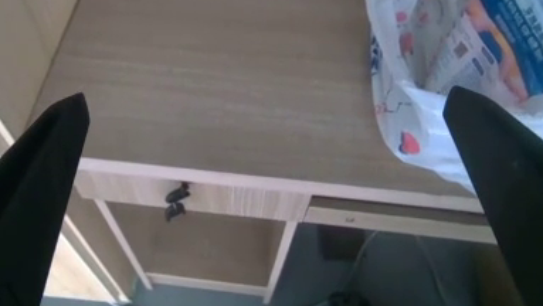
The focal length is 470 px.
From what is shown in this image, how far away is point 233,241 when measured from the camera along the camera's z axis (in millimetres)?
1043

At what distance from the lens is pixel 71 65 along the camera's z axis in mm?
512

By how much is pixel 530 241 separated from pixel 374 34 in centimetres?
41.4

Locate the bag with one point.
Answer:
[420,75]

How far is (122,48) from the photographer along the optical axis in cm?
53.2

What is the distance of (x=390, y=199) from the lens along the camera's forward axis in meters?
0.48

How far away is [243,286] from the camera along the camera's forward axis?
103.0cm

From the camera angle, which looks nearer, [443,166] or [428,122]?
[428,122]

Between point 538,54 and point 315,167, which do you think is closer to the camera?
point 538,54

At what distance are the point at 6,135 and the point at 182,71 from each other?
196mm

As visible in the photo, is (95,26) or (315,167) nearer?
(315,167)

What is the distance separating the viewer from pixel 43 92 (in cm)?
48.9

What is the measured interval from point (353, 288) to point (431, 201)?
2.288 feet

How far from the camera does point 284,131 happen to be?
498 millimetres

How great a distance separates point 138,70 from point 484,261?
94.9 centimetres

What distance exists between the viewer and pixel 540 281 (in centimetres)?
9.7

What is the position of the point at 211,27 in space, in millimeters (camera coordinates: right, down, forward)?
(-73, -153, 562)

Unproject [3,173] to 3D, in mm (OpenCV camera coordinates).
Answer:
(-54, 4, 90)
